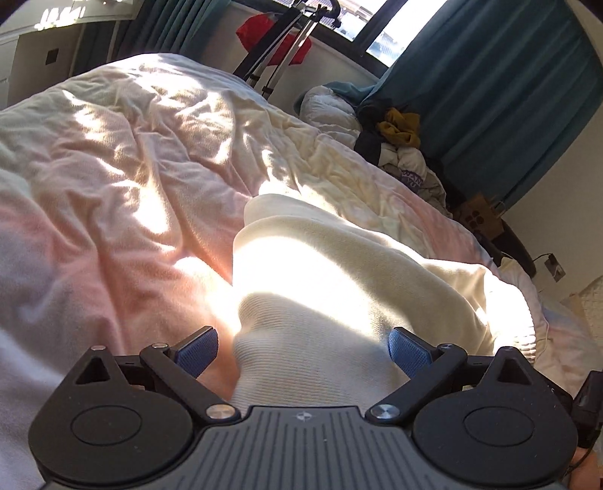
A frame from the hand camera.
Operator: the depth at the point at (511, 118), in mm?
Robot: 1263 millimeters.
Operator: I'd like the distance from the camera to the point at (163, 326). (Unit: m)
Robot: 0.163 meters.
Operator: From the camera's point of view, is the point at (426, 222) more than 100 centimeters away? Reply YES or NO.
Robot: NO.
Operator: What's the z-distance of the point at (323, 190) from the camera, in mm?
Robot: 428 millimeters.
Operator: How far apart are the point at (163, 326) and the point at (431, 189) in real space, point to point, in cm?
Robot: 126.2 centimeters.
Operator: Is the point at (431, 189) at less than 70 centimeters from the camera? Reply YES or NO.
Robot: NO.
